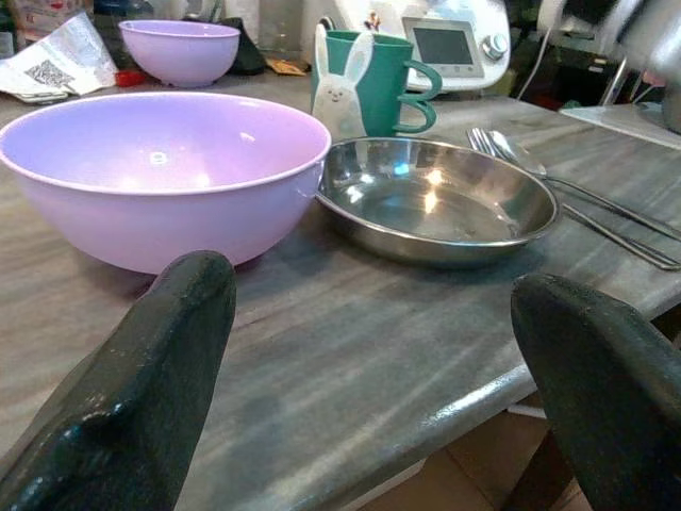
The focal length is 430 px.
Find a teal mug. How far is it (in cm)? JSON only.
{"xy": [360, 69], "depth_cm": 32.0}
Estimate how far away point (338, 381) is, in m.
0.170
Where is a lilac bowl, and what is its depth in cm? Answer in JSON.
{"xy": [187, 53], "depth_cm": 49.1}
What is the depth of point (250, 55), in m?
0.612
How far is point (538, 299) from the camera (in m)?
0.089
